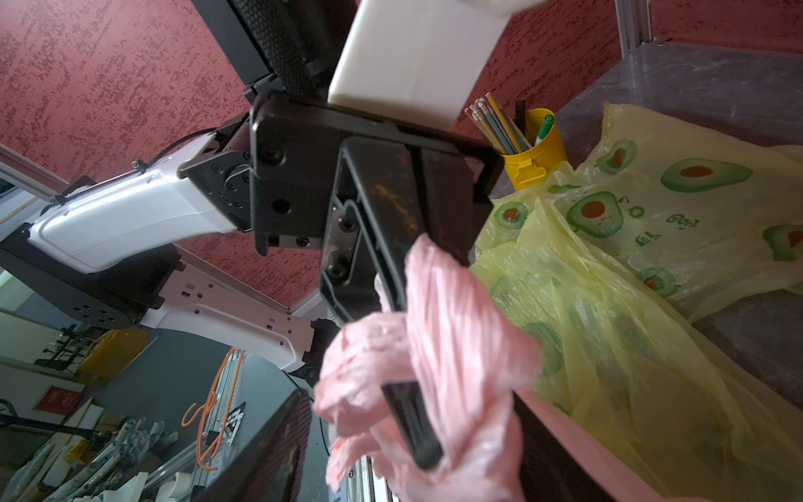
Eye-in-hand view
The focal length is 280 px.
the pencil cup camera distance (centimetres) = 42.4
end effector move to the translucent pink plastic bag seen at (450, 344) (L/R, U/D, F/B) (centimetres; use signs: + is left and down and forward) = -1.0, -4.8, -2.2
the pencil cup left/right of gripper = right
